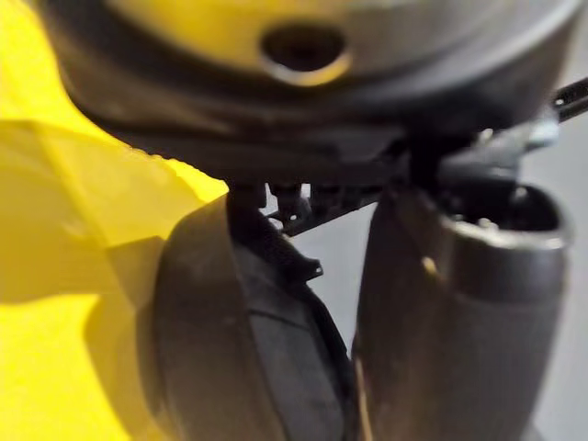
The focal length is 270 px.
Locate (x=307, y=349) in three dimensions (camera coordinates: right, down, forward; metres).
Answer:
(0.000, 0.079, 0.194)

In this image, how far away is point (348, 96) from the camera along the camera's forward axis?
0.148ft

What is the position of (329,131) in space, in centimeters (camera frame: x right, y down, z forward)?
(0.4, -1.9, 5.0)

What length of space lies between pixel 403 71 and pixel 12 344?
10.9 cm

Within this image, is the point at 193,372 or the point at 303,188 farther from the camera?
the point at 303,188

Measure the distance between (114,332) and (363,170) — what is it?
3.94 inches

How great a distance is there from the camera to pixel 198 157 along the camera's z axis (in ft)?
0.202

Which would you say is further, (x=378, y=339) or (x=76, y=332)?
(x=76, y=332)

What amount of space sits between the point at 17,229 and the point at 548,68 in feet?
0.443

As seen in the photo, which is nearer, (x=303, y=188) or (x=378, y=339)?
(x=378, y=339)

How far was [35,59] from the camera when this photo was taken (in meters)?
0.112

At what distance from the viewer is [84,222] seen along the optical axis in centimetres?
10.5

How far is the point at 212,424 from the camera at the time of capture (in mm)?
86

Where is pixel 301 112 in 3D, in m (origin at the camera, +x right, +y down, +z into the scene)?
(-0.001, -0.021, 0.047)

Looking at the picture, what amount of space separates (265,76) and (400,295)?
0.153ft

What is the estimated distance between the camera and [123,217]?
0.124 metres

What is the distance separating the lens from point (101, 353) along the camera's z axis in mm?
91

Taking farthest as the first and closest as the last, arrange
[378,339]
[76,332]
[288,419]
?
1. [288,419]
2. [76,332]
3. [378,339]

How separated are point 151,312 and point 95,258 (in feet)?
0.097

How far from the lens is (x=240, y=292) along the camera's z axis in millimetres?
91

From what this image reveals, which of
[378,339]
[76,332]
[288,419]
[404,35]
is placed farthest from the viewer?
[288,419]

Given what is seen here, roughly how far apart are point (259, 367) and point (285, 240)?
5.27 inches

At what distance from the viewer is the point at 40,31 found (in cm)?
12.0
